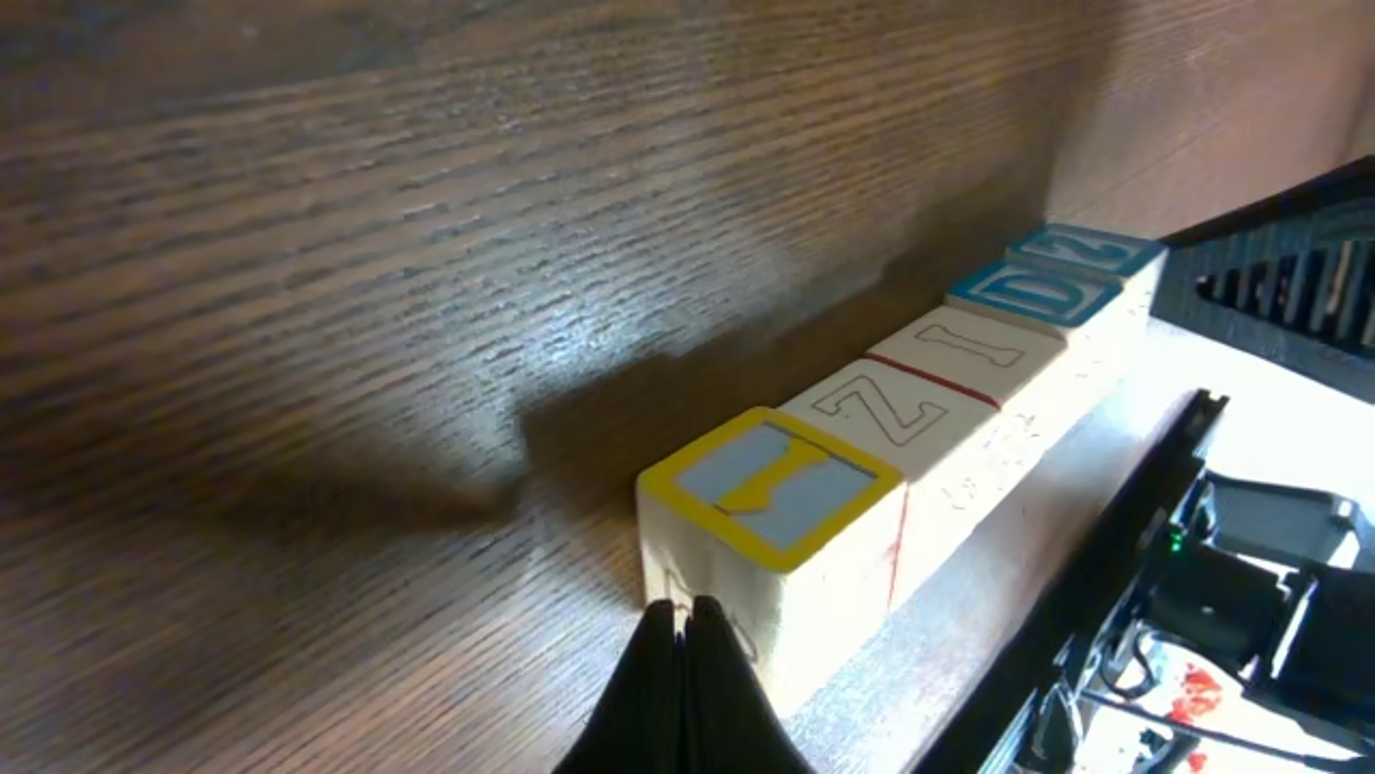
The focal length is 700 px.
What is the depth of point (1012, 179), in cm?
15.7
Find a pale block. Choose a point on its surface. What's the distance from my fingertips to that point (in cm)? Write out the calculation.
Where the fingertips would meet: pixel (684, 635), depth ~ 9.5 cm
Pale block: pixel (770, 504), depth ~ 9.6 cm
Forward = object depth - fingertip depth = 9.6 - 9.5 = 0.1 cm
Right of the fingertips ~ 1.2 cm
Down from the fingertips ~ -1.8 cm
Total distance = sqrt(forward**2 + right**2 + down**2) = sqrt(0.1**2 + 1.2**2 + (-1.8)**2) = 2.2 cm
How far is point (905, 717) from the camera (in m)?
0.252
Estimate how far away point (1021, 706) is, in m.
0.323
